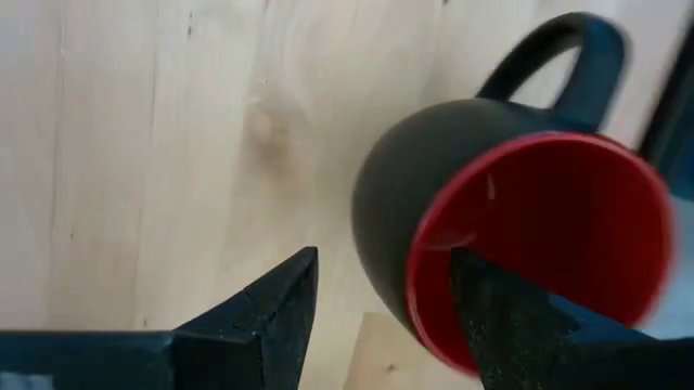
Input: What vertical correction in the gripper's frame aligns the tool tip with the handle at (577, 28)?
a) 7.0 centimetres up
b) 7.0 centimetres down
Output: a
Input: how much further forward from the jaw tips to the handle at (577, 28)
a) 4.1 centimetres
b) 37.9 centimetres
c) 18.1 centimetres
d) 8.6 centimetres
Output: a
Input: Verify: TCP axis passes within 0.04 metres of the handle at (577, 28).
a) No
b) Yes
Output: a
